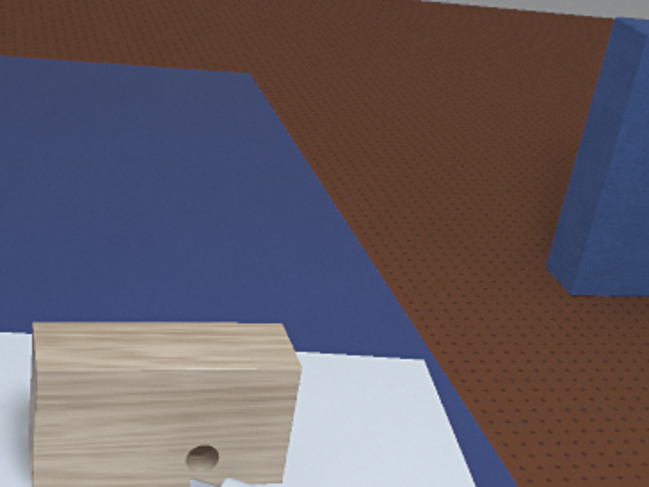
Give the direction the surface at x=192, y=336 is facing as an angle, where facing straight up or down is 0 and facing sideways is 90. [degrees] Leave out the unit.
0
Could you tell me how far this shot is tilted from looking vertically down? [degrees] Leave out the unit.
66
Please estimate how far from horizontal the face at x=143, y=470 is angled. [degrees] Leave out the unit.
90
